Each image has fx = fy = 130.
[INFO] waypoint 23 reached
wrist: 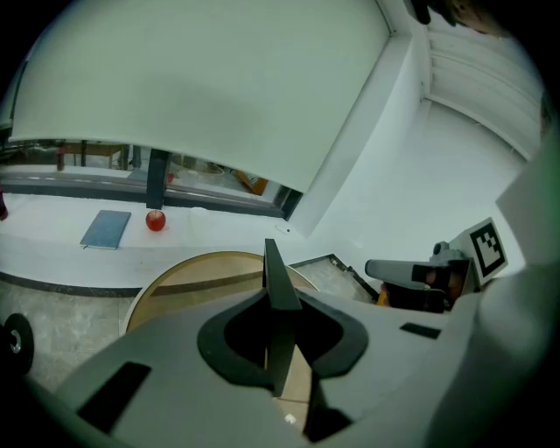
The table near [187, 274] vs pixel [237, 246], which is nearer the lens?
The table near [187, 274]
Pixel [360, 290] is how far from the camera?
About 1.397m
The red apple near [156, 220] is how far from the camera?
About 0.388m
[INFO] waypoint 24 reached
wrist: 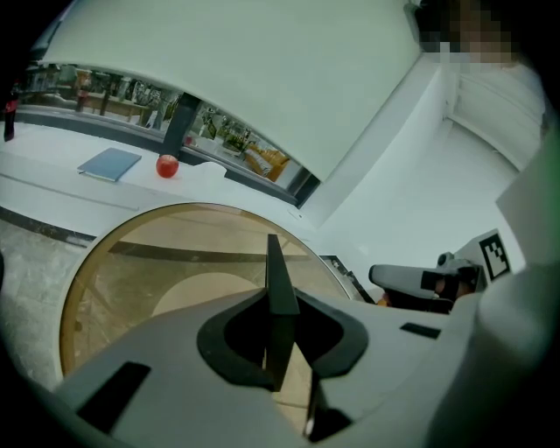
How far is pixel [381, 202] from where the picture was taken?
About 1.151m
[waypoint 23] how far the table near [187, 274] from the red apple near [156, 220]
About 0.253m
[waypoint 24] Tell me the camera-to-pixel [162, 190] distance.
About 0.322m
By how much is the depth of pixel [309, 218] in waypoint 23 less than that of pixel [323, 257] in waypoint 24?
0.521m
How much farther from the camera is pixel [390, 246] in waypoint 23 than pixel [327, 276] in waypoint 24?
0.896m
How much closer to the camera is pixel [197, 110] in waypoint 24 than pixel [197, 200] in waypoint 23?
0.259m
